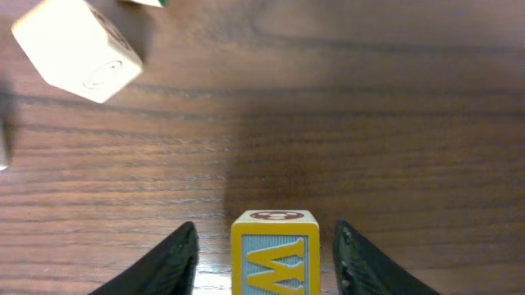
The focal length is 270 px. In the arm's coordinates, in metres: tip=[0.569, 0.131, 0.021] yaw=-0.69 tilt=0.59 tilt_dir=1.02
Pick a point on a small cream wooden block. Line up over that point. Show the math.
Small cream wooden block: at (276, 258)
Spot straight below the gripper: (259, 244)
Error right in the image ≈ 0.006 m
Error up in the image ≈ -0.003 m
Image right, in the arm's axes = (cos(yaw), sin(yaw)) = (cos(-0.69), sin(-0.69)) = (0.771, -0.637)
Image up, in the arm's axes = (-sin(yaw), cos(yaw)) = (0.637, 0.771)
Move = error right × image right + error up × image up = 0.006 × (0.771, -0.637) + (-0.003) × (0.637, 0.771) = (0.003, -0.006) m
New position = tip + move = (0.569, 0.131) + (0.003, -0.006) = (0.572, 0.125) m
Distance to move = √(0.003² + (-0.006)²) = 0.007 m
Already lined up (within 0.02 m)? 0.007 < 0.02, so yes
